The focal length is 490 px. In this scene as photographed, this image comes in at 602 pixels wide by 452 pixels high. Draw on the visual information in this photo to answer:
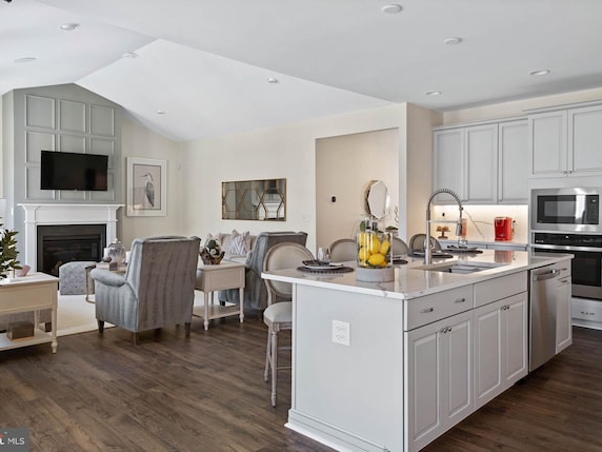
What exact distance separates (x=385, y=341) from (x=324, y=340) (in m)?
0.41

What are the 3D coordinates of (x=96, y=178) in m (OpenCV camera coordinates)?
(-3.77, -0.87, 8.96)

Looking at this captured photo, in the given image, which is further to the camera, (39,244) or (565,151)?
(39,244)

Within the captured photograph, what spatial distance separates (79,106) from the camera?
346 inches

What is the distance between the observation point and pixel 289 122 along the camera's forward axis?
8232 mm

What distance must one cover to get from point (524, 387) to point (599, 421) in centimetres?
59

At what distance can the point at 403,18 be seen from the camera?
143 inches

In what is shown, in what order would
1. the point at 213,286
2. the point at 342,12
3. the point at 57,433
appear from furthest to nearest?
the point at 213,286
the point at 342,12
the point at 57,433

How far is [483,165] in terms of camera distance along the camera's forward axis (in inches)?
252

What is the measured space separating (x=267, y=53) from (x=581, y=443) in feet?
12.3

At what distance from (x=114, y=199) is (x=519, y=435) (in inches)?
326

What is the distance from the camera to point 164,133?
1029 cm

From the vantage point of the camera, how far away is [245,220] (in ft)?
29.9

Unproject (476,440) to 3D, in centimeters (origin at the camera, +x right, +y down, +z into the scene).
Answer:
(97, 119, 272)

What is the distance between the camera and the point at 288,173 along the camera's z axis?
827 centimetres

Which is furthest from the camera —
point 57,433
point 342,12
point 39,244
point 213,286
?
point 39,244

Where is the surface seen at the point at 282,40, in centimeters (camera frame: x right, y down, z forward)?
(-16, -155, 411)

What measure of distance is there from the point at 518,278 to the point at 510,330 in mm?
367

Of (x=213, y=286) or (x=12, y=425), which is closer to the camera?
(x=12, y=425)

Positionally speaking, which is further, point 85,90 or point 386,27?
point 85,90

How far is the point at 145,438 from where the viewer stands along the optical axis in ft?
8.97

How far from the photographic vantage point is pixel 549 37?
13.3ft

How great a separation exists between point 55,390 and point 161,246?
5.28ft
